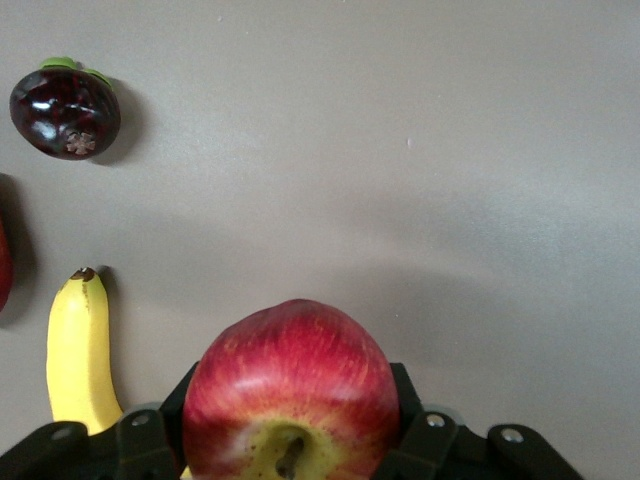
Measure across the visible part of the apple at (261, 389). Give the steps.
Actual size ≈ 6.3 cm
Edges: (188, 389), (395, 389)
Size in the image = 395 − 188 = 207 px
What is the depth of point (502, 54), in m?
0.274
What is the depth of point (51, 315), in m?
0.280
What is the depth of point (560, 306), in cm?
30.4
